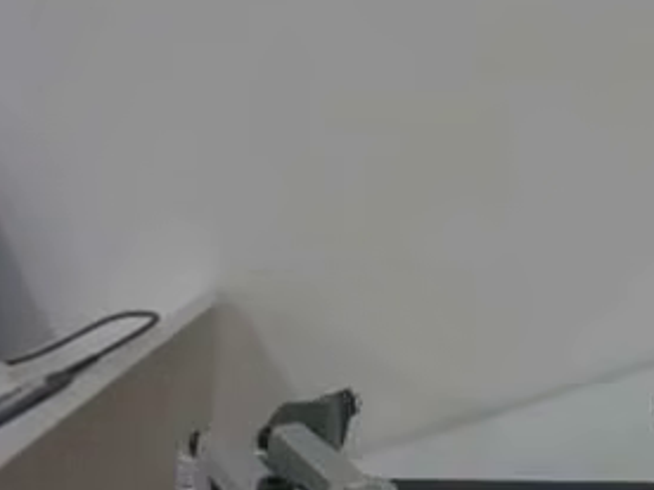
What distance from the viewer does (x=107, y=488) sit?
859mm

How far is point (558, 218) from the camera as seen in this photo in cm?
66.2

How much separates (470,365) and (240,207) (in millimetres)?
260

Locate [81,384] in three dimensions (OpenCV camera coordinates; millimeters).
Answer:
(-157, 91, 555)

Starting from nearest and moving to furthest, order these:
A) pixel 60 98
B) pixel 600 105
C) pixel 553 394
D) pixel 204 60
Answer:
pixel 600 105 → pixel 553 394 → pixel 204 60 → pixel 60 98

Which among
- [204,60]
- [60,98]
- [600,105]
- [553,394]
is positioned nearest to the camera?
[600,105]

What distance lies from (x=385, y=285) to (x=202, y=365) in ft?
0.67

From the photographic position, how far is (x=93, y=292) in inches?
32.42

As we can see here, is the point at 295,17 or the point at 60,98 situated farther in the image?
the point at 60,98

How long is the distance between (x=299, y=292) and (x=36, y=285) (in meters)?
0.27

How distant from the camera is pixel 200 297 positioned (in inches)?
29.87

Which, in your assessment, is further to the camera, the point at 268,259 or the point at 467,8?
the point at 268,259

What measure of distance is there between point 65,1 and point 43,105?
101mm

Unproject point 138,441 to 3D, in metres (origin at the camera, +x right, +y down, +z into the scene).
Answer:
(-0.183, 0.197, 0.837)

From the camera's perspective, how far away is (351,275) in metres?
0.73

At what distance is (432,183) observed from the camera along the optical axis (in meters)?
0.69

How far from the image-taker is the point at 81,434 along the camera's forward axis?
85.6cm

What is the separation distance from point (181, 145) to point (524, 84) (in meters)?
0.33

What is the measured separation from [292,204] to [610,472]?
1.214ft

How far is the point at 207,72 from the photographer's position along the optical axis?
2.448 ft

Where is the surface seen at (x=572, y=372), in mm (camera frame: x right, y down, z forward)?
(219, 115, 676)

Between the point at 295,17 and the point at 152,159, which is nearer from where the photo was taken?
the point at 295,17

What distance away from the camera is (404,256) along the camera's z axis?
2.341 ft
